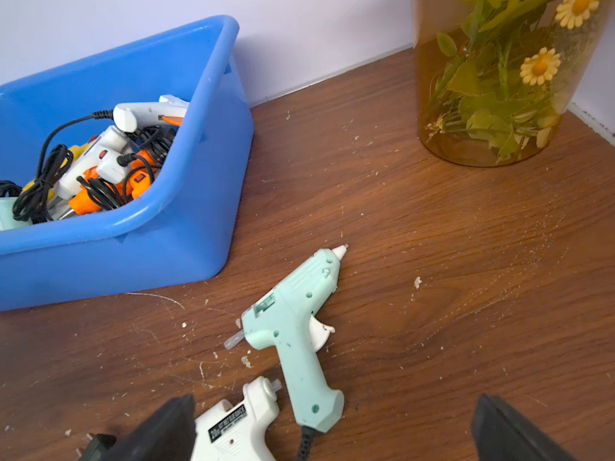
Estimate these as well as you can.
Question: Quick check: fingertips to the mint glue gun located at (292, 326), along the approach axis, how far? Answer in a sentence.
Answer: Only counting the approach direction, the mint glue gun located at (292, 326) is forward of the fingertip plane by 12.6cm.

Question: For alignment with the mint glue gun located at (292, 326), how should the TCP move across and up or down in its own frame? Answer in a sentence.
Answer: In the end effector's frame, pointing the fingers straight at the mint glue gun located at (292, 326) calls for a shift of 2.9cm to the left and 7.6cm down.

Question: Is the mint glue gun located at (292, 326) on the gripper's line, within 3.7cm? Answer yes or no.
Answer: No.

